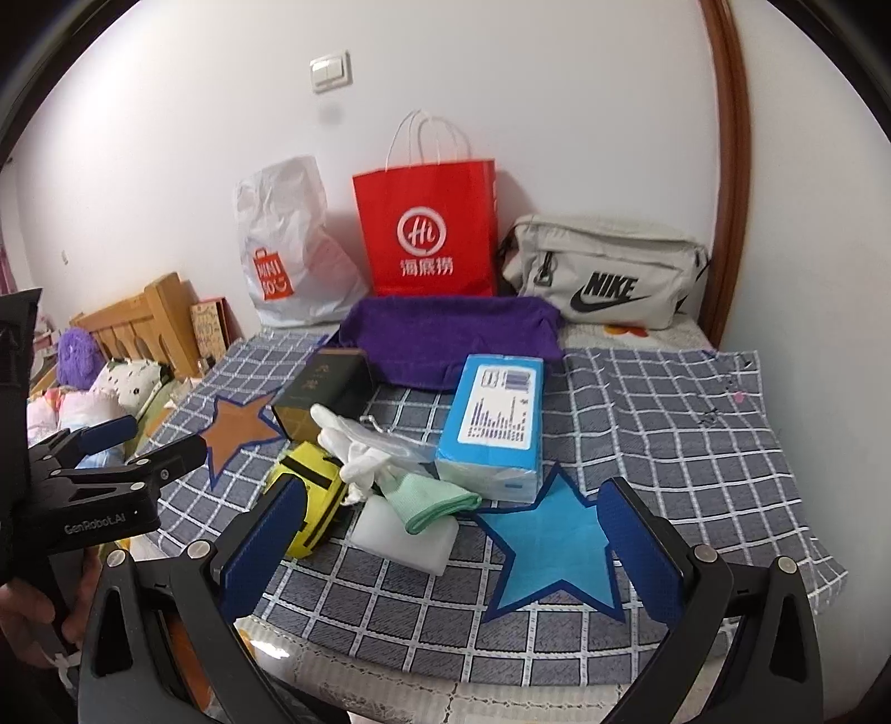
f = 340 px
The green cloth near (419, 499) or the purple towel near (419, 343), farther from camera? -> purple towel
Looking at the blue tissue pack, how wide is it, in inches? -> 3.5
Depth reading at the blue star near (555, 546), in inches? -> 10.2
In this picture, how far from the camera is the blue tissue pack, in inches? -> 11.5
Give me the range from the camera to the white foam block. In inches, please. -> 10.1
